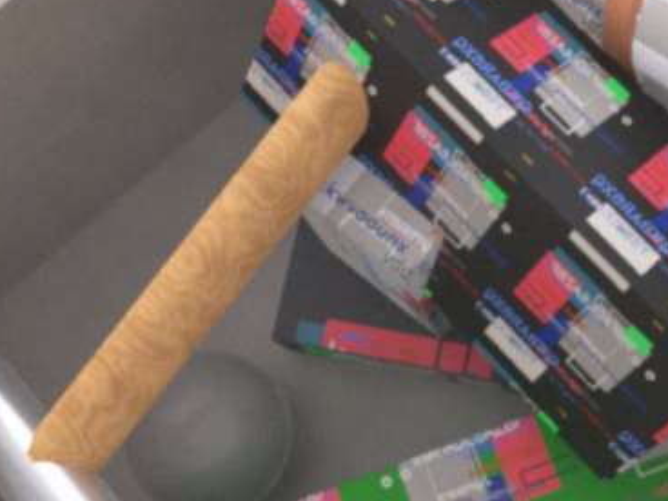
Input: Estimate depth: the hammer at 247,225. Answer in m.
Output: 0.40 meters
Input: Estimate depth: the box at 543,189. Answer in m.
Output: 0.36 meters
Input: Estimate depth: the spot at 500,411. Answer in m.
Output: 0.51 meters
